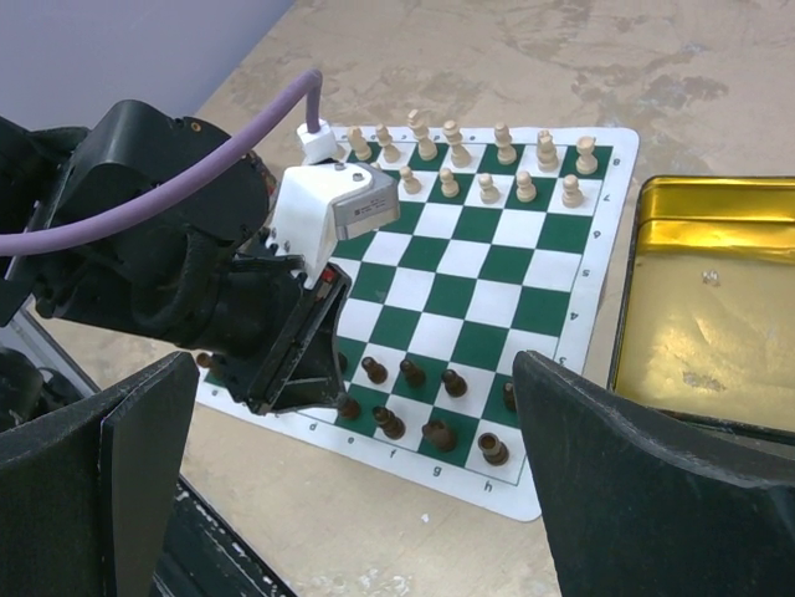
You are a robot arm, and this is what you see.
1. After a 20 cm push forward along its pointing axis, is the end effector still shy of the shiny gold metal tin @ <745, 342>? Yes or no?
no
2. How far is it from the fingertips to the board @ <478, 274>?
roughly 317 mm
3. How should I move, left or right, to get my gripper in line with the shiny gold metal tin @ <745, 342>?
Right, that's it.
